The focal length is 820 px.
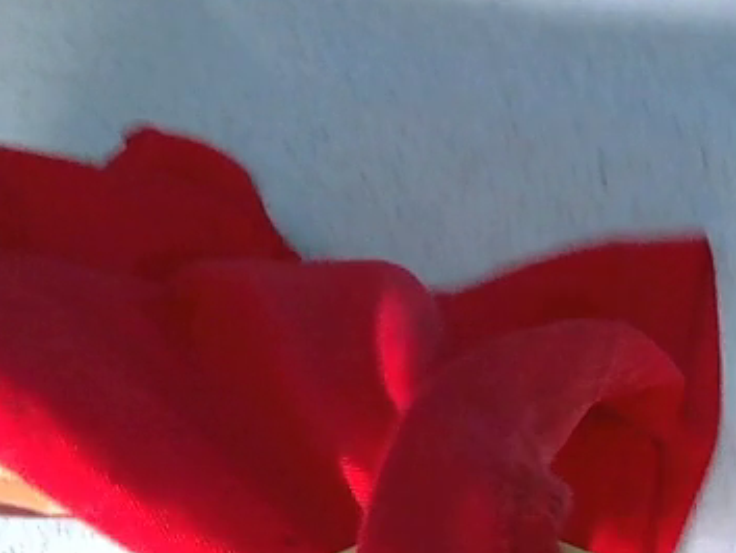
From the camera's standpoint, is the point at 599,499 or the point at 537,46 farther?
the point at 537,46

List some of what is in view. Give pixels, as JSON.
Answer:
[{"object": "t-shirt", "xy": [59, 356]}]

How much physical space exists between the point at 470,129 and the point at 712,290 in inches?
6.05

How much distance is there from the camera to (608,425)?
1.015 feet

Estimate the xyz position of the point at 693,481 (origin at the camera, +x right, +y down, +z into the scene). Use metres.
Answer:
(0.125, 0.079, 0.302)

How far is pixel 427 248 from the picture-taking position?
0.41 meters

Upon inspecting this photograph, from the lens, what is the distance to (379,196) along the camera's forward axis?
435 mm

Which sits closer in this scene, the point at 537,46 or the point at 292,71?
the point at 537,46

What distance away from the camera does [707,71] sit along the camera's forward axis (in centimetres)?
35.6

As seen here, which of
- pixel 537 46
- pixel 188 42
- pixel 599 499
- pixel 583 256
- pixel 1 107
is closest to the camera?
pixel 599 499

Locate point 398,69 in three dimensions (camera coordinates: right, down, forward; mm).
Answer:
(17, -116, 456)

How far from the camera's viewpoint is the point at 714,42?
0.36 metres

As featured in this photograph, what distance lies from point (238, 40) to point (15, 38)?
0.26 metres

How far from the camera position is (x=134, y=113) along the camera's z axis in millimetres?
572

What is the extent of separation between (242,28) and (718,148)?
1.069 feet

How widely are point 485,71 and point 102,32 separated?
336mm

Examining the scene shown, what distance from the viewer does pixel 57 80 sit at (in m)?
0.64

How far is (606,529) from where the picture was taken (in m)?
0.30
